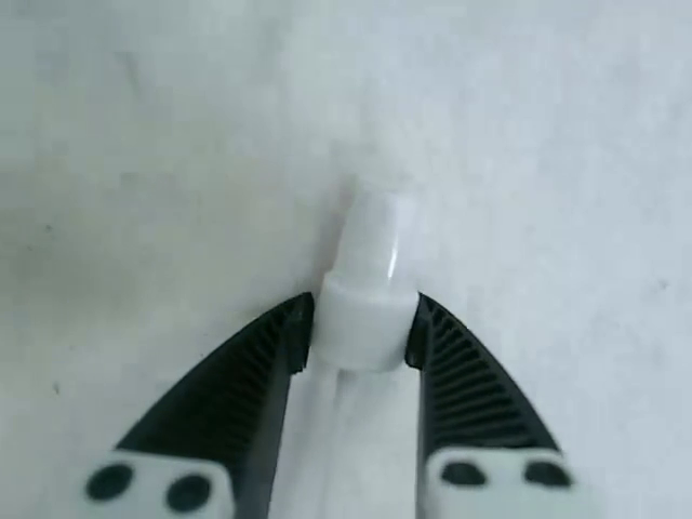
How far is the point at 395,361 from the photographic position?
137mm

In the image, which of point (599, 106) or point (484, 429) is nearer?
point (484, 429)

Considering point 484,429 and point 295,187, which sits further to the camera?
point 295,187

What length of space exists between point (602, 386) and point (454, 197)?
7.8 centimetres

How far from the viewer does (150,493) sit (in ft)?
0.23

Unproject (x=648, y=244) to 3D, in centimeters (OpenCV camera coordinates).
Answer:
(8.5, -0.4, 14.1)

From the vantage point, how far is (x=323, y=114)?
0.420 ft

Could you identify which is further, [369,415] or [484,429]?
[369,415]

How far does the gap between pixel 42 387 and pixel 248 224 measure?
0.08 meters

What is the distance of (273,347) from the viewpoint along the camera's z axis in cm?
11.3

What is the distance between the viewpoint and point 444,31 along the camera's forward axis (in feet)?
0.41

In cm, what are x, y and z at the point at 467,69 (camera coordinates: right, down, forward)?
(2.9, -4.9, 12.7)

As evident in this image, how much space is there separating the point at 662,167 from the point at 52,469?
204 mm

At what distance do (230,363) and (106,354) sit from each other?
0.06 metres

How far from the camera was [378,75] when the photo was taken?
12.6 cm

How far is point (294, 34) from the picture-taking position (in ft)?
0.40

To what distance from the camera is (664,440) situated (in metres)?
0.16

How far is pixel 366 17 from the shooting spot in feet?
0.40

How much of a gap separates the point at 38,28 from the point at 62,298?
2.77 inches

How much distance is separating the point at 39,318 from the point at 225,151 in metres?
0.07

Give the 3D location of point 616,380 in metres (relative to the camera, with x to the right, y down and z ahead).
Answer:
(0.082, 0.038, 0.153)
